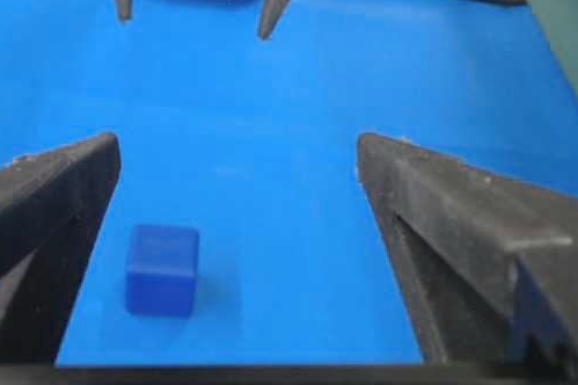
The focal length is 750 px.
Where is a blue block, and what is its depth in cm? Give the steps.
Location: (162, 260)
Opposite edges: (159, 314), (165, 226)
Size in pixels = √((165 - 159)² + (314 - 226)²) = 88 px
True size ≈ 5.2 cm
Distance = focal length × true size / size in pixels = 750 × 5.2 / 88 = 44.3 cm
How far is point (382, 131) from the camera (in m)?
0.619
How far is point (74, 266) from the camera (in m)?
0.131
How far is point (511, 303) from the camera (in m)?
0.089
